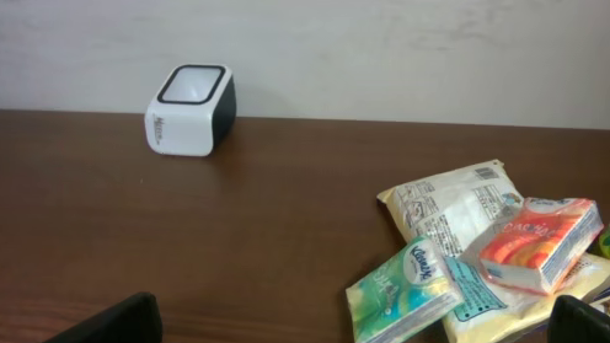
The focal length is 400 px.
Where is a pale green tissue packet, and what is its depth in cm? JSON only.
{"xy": [404, 296], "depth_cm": 24.9}
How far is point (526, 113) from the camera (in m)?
0.608
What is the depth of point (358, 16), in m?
0.556
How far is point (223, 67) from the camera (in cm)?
56.6
